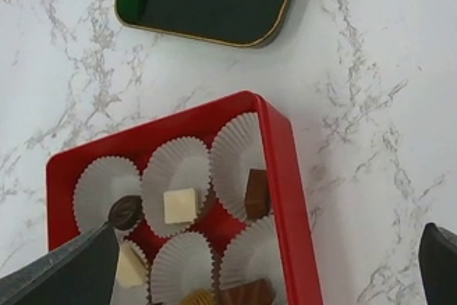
To get to the cream cube near (x=180, y=204), does the red box near (x=201, y=121) need to travel up or down in the frame?
Down.
Is the red box near (x=201, y=121) placed to the right of the hand? (yes/no)
No.
Based on this photo, does the cream cube near (x=180, y=204) appear right of the end effector? (yes/no)
No.
With a forward move of 33cm, do the fingertips end up beyond where they'd be level with the red box near (x=201, y=121)? (yes/no)
Yes.
Would the fingertips undershoot the cream cube near (x=180, y=204) if the gripper advanced 40cm? (yes/no)
No.
